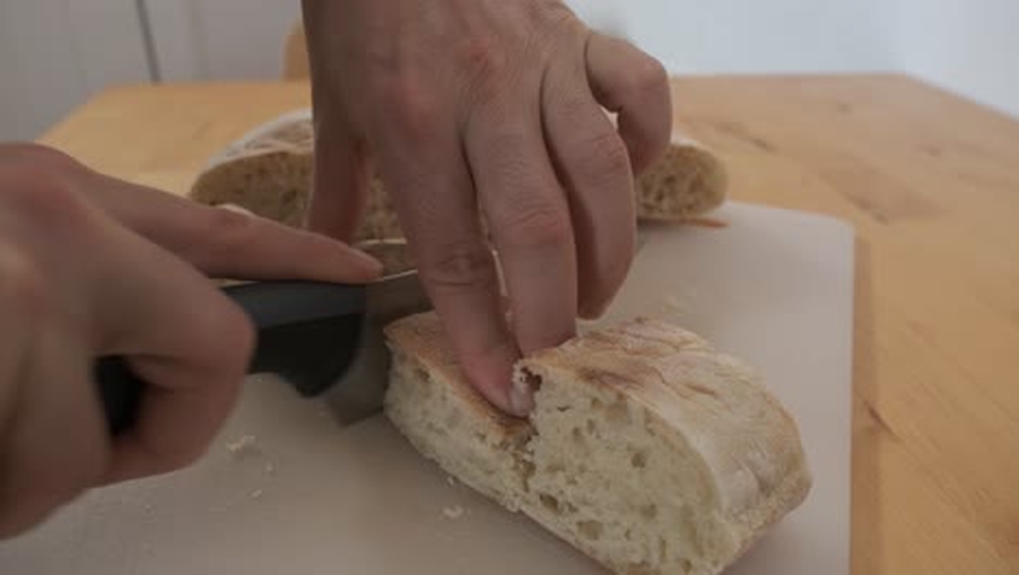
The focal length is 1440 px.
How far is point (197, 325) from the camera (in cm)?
34.2
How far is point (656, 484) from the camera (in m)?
0.421
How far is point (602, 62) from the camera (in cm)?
48.9
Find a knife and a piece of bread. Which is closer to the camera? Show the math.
Knife: pixel (299, 345), depth ≈ 44.4 cm
Piece of bread: pixel (290, 170), depth ≈ 61.7 cm
Depths: 44.4 < 61.7
Closer: knife
